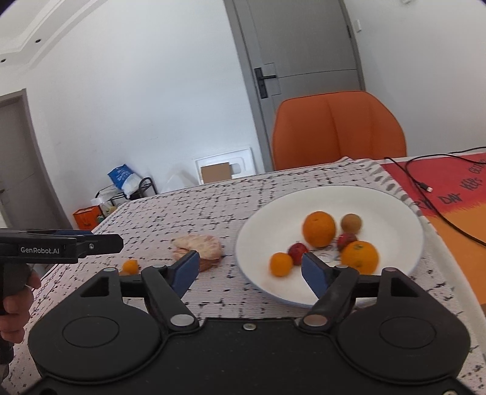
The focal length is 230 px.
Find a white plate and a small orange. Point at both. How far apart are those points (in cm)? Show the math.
White plate: at (392, 227), depth ≈ 22.4 cm
Small orange: at (319, 225), depth ≈ 23.8 cm
Offset across the image ≈ 8.9 cm
Depth offset = 23.8 - 22.4 = 1.4 cm
Distance = sqrt(offset across the image^2 + depth offset^2) = sqrt(8.9^2 + 1.4^2) = 9.0 cm
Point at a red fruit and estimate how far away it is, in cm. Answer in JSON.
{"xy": [345, 239], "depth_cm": 22.1}
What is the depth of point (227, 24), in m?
1.305
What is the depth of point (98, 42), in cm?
137.8
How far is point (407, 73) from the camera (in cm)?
78.8
